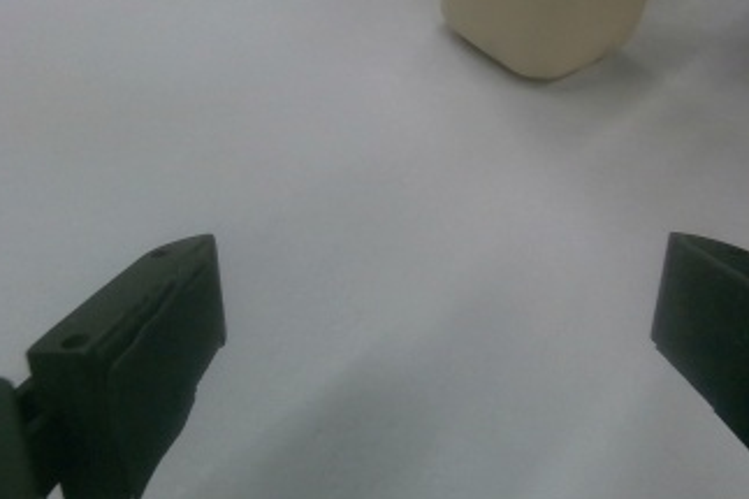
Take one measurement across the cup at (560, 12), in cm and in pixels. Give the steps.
True size ≈ 9.2 cm
Edges: (444, 12), (641, 12)
Apparent size = 641 − 444 = 197 px
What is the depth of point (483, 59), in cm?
25.1
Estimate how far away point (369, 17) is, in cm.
26.8
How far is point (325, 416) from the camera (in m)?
0.132
